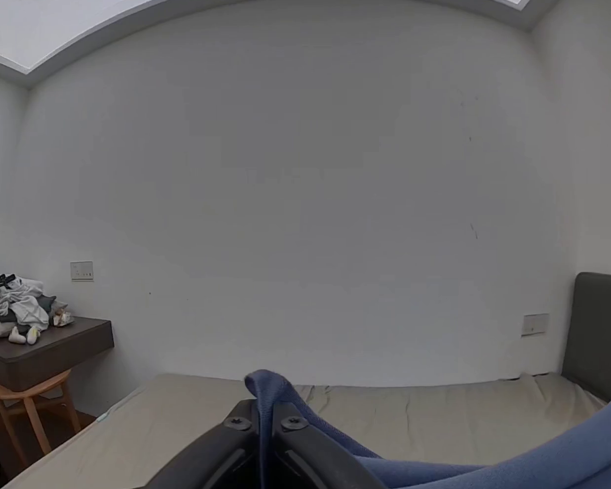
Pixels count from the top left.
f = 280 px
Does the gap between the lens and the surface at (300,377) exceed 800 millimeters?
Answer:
Yes.
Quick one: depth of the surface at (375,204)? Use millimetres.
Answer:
Roughly 1033 millimeters.
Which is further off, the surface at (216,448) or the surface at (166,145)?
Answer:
The surface at (166,145).
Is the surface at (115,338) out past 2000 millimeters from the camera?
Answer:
No.
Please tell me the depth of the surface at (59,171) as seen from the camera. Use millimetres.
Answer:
Roughly 1102 millimeters.
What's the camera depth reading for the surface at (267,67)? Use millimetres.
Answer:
Roughly 1061 millimeters.
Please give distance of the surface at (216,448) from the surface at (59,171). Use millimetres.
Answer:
Roughly 1725 millimeters.
